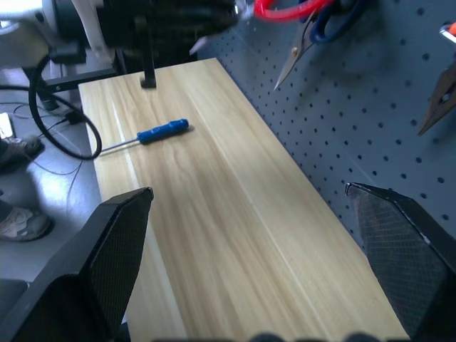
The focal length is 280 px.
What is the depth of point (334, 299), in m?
0.323
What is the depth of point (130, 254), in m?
0.081
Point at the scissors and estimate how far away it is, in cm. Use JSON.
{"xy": [311, 33], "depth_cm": 28.6}
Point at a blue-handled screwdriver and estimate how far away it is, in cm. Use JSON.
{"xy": [174, 127], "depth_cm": 46.9}
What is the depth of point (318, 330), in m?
0.303
